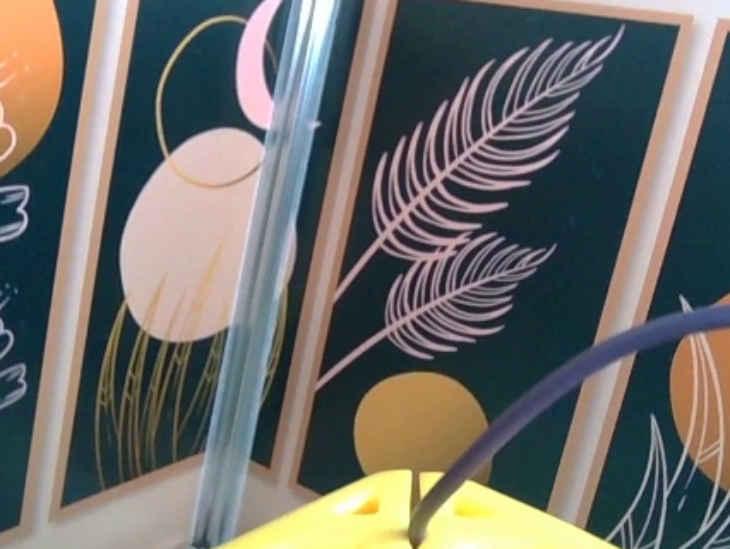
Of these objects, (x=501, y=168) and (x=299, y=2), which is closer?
(x=501, y=168)

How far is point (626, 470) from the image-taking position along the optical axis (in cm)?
66.3

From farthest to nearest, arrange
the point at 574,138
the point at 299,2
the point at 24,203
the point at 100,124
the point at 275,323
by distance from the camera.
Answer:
the point at 275,323 → the point at 299,2 → the point at 574,138 → the point at 100,124 → the point at 24,203

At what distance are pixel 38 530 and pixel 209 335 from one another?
0.268m

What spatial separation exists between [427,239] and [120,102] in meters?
0.342

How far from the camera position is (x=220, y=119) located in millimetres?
747

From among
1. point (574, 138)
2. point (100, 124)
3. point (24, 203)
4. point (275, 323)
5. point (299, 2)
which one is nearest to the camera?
point (24, 203)

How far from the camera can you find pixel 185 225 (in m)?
0.752

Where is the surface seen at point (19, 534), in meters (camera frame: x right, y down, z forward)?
(-0.337, 0.254, 0.686)

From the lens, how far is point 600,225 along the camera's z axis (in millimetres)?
659

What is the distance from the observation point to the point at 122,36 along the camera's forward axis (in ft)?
2.024

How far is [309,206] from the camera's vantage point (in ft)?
2.747

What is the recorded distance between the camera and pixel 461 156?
73.0cm

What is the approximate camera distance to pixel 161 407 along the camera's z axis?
80.4 cm

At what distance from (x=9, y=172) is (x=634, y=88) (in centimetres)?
56.2

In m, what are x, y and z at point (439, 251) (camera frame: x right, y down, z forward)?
(0.084, -0.026, 0.752)

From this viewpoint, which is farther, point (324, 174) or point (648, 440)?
point (324, 174)

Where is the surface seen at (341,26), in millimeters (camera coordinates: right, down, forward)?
(-27, -293, 796)

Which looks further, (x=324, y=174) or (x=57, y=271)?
(x=324, y=174)

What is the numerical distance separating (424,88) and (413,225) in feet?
0.502

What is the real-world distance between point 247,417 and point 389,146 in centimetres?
39.6

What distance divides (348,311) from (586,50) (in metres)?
0.394

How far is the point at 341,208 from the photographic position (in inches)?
32.04
